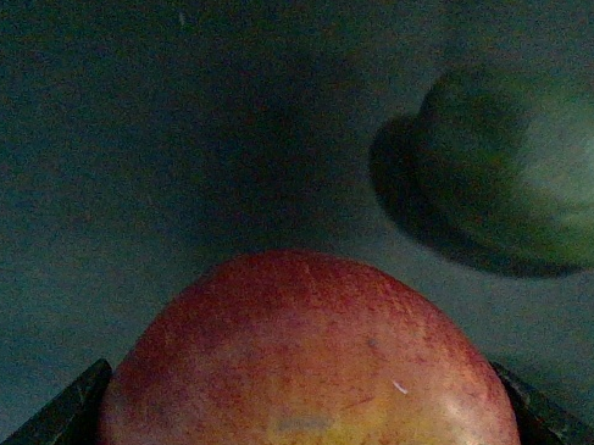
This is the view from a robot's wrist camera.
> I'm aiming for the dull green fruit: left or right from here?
Right
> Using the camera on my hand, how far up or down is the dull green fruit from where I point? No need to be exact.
Up: 2 centimetres
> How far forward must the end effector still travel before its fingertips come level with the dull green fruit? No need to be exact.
Approx. 8 centimetres
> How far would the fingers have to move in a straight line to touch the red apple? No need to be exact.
Approx. 4 centimetres
